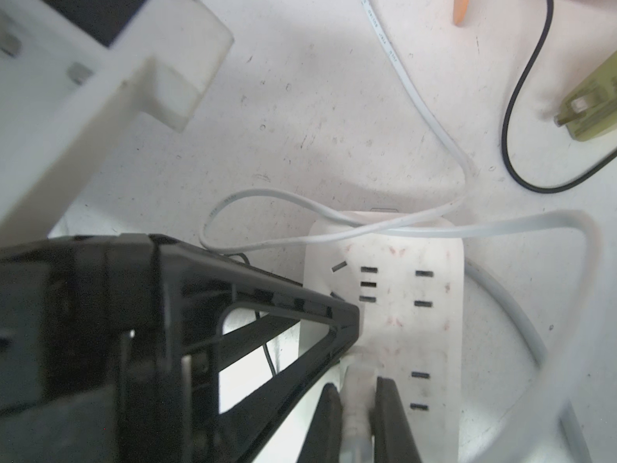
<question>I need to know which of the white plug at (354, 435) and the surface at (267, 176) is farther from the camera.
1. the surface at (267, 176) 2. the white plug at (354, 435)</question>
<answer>1</answer>
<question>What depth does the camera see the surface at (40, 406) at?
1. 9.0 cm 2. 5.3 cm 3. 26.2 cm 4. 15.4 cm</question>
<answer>2</answer>
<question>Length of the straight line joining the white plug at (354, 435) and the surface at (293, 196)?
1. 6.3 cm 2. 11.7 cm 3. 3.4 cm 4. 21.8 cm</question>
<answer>2</answer>
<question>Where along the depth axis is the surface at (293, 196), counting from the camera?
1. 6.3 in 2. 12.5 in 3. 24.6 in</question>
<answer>1</answer>
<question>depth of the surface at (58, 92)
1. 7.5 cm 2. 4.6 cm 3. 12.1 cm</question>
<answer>1</answer>
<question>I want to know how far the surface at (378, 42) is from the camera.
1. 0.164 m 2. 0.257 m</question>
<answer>1</answer>
